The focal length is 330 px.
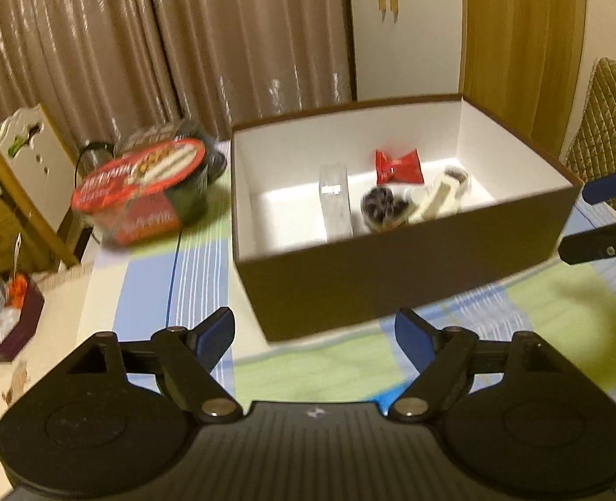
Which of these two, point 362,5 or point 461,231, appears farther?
point 362,5

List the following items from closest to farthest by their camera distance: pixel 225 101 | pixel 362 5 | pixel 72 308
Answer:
1. pixel 72 308
2. pixel 362 5
3. pixel 225 101

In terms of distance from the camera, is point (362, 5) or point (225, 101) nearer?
point (362, 5)

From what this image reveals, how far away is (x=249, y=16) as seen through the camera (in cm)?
109.7

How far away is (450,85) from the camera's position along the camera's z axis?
0.68 metres

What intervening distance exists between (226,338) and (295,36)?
1406mm

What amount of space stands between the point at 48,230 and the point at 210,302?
0.82 m

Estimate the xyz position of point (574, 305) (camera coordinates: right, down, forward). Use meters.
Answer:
(0.292, 0.066, 0.268)

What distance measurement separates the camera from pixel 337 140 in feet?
1.39

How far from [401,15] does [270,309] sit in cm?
95.5

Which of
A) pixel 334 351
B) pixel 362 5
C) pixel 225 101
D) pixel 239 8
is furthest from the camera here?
pixel 225 101

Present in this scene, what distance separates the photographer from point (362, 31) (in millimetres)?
1068

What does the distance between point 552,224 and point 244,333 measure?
33.0 cm

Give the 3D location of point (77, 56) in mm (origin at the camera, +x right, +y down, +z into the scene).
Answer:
(-1004, -813, 954)

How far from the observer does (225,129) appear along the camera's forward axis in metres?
1.42

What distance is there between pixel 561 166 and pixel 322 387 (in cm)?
32.7

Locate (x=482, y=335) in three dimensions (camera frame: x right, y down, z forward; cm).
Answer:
(16.4, 8.3, 27.1)

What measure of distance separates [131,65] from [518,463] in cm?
157.0

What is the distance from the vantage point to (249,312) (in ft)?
1.07

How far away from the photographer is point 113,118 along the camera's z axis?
3.946ft

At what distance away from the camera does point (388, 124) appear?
16.49 inches

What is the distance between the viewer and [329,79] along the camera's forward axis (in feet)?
4.37

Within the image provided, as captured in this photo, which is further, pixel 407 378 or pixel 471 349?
pixel 407 378
